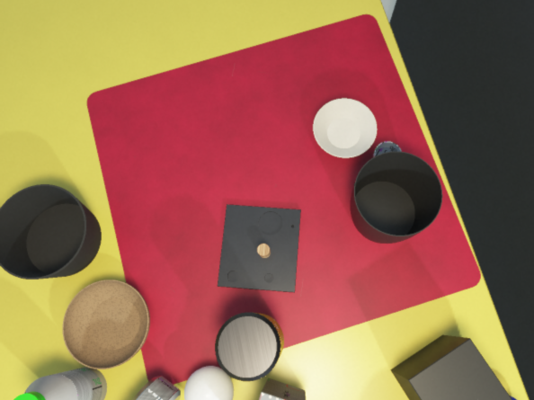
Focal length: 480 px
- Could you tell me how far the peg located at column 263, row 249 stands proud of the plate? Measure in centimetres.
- 2 cm
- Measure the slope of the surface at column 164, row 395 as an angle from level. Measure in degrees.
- 58 degrees
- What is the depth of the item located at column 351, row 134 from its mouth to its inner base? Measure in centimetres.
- 2 cm
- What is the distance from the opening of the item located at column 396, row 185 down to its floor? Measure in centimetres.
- 10 cm
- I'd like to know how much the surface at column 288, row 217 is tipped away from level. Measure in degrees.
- 0 degrees
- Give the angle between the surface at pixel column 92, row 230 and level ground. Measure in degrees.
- 83 degrees
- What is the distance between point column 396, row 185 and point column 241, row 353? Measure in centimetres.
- 30 cm
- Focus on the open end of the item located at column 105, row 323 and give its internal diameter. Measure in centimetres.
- 10 cm
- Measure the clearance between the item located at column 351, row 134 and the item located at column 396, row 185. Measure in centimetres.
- 3 cm
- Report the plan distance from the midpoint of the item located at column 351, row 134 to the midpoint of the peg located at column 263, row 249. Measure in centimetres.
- 19 cm
